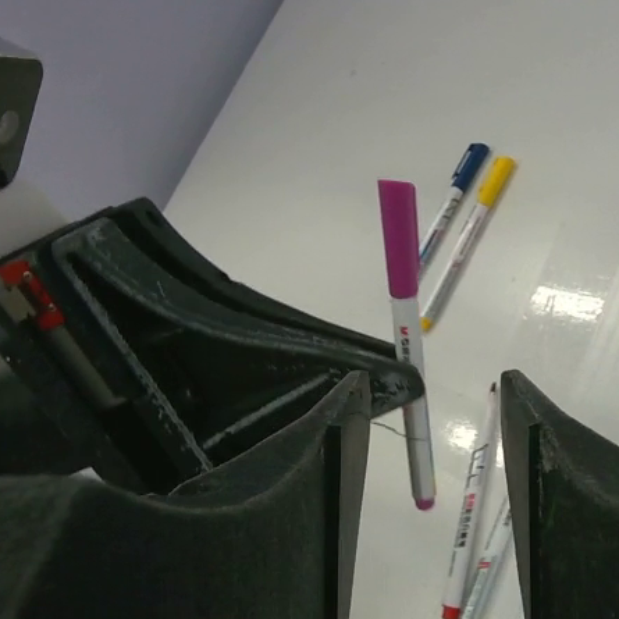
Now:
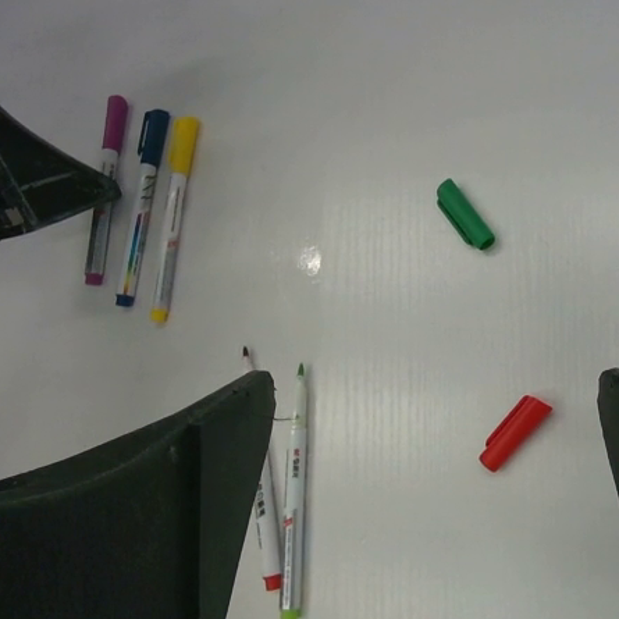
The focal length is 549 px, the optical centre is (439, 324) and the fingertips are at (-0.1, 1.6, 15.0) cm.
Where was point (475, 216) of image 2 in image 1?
out of view
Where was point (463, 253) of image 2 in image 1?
out of view
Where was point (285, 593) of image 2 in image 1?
out of view
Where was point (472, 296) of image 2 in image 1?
out of view
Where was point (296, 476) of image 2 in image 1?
[507, 525]
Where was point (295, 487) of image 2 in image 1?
[502, 535]
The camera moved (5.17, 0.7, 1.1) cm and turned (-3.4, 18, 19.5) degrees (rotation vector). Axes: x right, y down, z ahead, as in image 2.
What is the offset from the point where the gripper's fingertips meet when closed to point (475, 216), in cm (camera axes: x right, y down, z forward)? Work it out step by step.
In image 1: out of view, so can't triangulate
Depth ≈ 28.0 cm
Right of the camera = (x − centre x) × depth / focal length = (475 − 439) × 28.0 / 549 = 1.8 cm
Down from the camera = (y − centre y) × depth / focal length = (216 − 324) × 28.0 / 549 = -5.5 cm
Offset = (right, down, depth) − fingertips = (1.8, -5.5, 28.0) − (-0.1, 1.6, 15.0) = (1.9, -7.1, 13.0) cm
Between the fingers? no
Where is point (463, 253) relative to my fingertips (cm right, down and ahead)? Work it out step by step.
In image 1: out of view, so can't triangulate
Depth ≈ 28.7 cm
Right of the camera = (x − centre x) × depth / focal length = (463 − 439) × 28.7 / 549 = 1.3 cm
Down from the camera = (y − centre y) × depth / focal length = (253 − 324) × 28.7 / 549 = -3.7 cm
Offset = (right, down, depth) − fingertips = (1.3, -3.7, 28.7) − (-0.1, 1.6, 15.0) = (1.4, -5.3, 13.7) cm
Between the fingers? no
